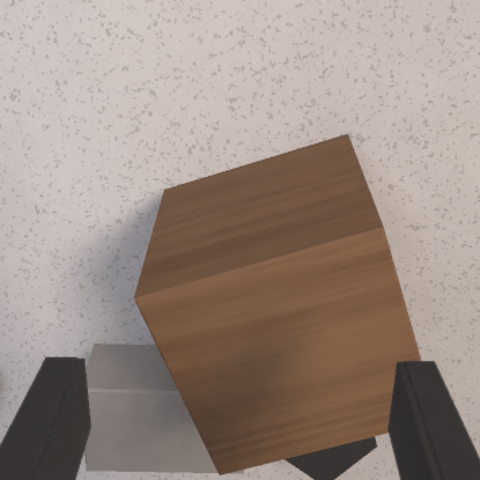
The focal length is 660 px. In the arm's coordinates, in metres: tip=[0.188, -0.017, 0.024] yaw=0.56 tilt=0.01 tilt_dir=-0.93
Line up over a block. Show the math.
Block: at (277, 306)
Going straight down, the gripper lands at: (243, 270)
Offset right in the picture ≈ 0.009 m
Offset up in the picture ≈ -0.010 m
Picture right, in the arm's axes = (cos(yaw), sin(yaw)) = (cos(0.56), sin(0.56)) = (0.847, 0.531)
Picture up, in the arm's axes = (-sin(yaw), cos(yaw)) = (-0.531, 0.847)
Move = offset right × picture right + offset up × picture up = 0.009 × (0.847, 0.531) + (-0.010) × (-0.531, 0.847) = (0.013, -0.004) m
New position = tip + move = (0.188, -0.017) + (0.013, -0.004) = (0.201, -0.021) m
Length of the move = √(0.013² + (-0.004)²) = 0.014 m
Lined up before moving (within 0.02 m)? 0.014 < 0.02, so yes
